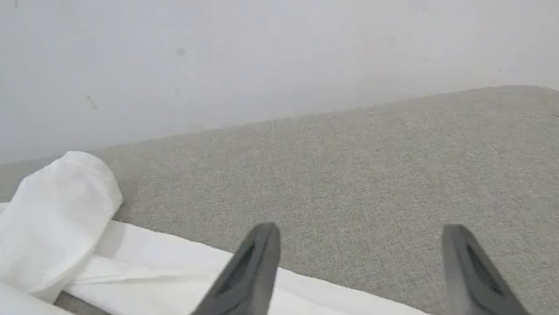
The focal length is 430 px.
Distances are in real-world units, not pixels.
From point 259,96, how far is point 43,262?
1.201ft

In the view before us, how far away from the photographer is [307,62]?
58.8 centimetres

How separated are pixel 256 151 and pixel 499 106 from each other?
0.263 metres

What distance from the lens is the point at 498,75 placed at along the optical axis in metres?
0.611

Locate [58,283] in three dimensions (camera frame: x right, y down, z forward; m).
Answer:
(-0.135, 0.079, 0.292)

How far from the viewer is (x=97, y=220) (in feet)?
1.094

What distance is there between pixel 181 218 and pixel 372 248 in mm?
146

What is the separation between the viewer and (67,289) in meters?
0.291

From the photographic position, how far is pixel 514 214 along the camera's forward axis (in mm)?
285

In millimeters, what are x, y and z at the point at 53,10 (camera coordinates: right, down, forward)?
(-249, -163, 541)

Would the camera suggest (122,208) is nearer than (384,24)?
Yes

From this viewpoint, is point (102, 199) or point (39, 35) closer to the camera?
point (102, 199)

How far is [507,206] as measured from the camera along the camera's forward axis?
29.2 centimetres

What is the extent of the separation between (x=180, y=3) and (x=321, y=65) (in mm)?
185

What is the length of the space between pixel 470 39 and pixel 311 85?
0.233m

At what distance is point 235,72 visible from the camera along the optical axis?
592mm

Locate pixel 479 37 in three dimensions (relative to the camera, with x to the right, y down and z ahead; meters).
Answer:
(0.280, -0.171, 0.578)

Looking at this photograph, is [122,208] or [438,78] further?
[438,78]

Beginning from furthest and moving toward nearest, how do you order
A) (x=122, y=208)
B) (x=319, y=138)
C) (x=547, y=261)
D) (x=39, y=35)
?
(x=39, y=35) → (x=319, y=138) → (x=122, y=208) → (x=547, y=261)

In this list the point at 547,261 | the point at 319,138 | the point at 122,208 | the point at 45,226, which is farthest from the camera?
the point at 319,138

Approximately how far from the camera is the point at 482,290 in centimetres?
8.2

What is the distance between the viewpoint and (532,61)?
1.974 feet

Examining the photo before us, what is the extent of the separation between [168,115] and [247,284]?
1.830 ft
